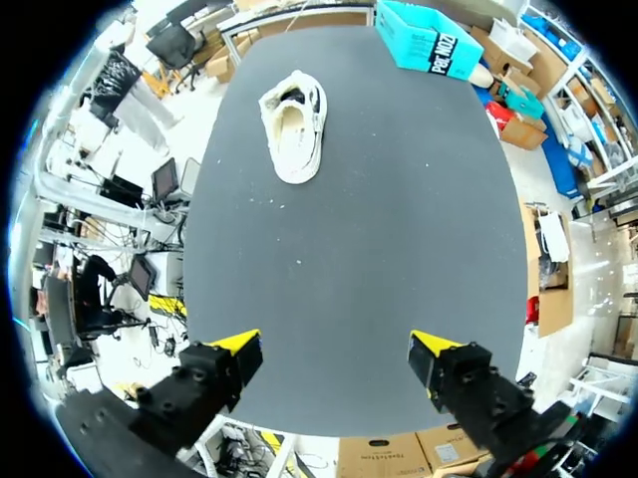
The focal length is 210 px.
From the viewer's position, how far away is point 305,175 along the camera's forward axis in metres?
0.33

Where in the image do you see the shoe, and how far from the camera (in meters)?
[294, 126], 0.320 meters

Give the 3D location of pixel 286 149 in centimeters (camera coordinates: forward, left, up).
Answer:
(31.8, 7.8, 17.7)

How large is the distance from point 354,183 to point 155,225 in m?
1.18

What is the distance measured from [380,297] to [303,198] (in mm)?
199

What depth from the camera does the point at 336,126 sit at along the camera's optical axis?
0.35 m

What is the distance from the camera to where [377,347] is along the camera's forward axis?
0.977ft

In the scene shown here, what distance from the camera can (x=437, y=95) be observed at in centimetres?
34.6

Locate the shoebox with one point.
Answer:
(431, 41)

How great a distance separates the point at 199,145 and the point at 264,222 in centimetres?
150.2

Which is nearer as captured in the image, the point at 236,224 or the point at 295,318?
the point at 295,318

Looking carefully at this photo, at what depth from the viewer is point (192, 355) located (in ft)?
0.20

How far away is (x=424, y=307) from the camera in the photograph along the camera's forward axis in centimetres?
30.0

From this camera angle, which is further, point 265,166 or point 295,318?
point 265,166

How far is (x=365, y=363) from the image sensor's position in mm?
296

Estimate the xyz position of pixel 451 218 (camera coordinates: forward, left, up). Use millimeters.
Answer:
(312, -201, 61)

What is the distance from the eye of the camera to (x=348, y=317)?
307mm

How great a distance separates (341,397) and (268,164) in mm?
430

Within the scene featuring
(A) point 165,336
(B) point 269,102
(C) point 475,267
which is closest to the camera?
(B) point 269,102
